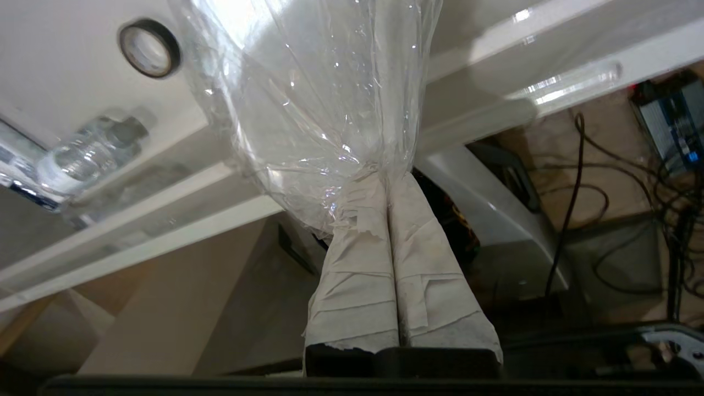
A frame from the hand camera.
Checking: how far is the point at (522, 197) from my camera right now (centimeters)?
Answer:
70.8
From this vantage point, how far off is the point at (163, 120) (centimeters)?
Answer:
47.8
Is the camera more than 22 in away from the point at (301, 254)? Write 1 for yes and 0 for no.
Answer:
1
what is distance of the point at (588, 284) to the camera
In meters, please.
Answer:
1.051
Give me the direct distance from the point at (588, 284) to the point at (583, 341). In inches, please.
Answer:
35.2
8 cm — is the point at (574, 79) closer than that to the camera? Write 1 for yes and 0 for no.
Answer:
0
